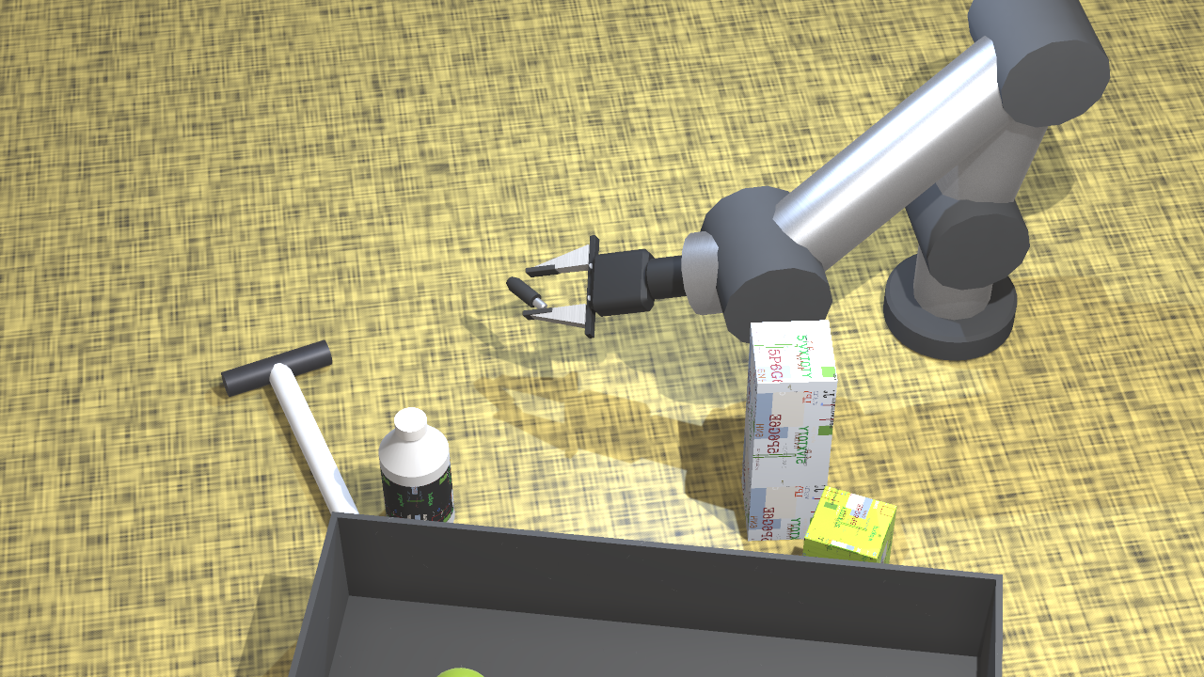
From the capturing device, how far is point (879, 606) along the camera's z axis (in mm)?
2024

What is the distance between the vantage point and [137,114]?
2591mm

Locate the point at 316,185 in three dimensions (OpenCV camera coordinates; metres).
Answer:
(-0.317, -0.170, 2.506)

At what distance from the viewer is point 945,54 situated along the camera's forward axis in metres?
2.652

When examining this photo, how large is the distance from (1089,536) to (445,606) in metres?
0.619

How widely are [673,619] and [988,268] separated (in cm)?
48.2

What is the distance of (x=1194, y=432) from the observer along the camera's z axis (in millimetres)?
2247

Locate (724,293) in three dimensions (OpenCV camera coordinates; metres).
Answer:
(0.114, -0.041, 2.094)

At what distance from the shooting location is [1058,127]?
256.2 centimetres

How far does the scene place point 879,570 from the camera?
6.515 ft

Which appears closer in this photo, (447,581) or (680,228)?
(447,581)

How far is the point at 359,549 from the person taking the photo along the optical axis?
2.060 metres

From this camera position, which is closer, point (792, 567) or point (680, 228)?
point (792, 567)

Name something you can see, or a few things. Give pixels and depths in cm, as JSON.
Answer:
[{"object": "plug", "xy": [525, 292], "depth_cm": 222.4}, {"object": "hammer", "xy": [297, 412], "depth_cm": 224.2}]

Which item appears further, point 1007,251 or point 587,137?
point 587,137

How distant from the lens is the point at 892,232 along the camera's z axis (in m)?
2.447

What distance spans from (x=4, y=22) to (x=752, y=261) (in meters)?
1.108

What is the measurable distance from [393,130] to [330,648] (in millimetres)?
734
